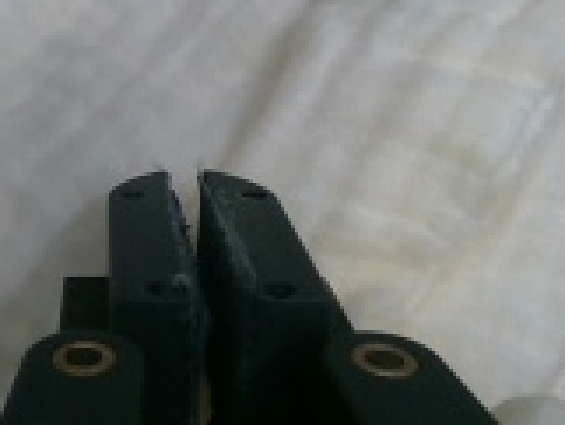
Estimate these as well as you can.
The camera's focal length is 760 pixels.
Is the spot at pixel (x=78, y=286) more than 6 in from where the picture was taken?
No
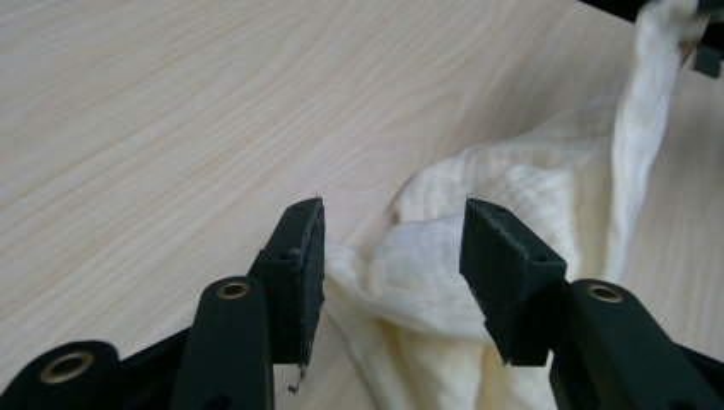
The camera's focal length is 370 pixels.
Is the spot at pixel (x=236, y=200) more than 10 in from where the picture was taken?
No
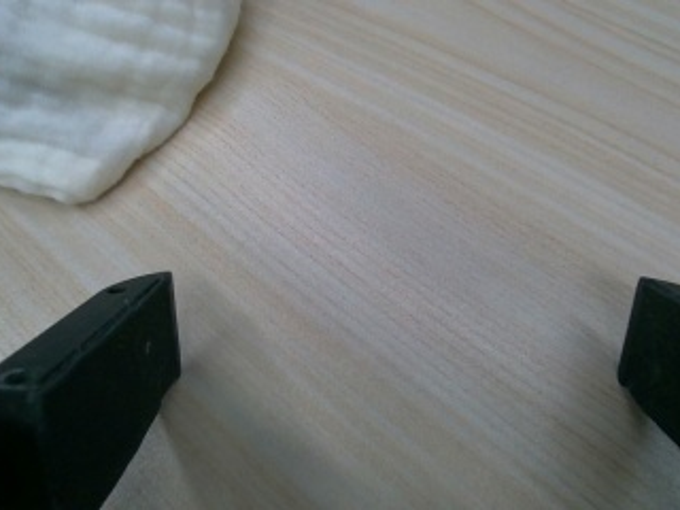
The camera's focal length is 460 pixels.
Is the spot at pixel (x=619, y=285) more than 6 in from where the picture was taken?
No
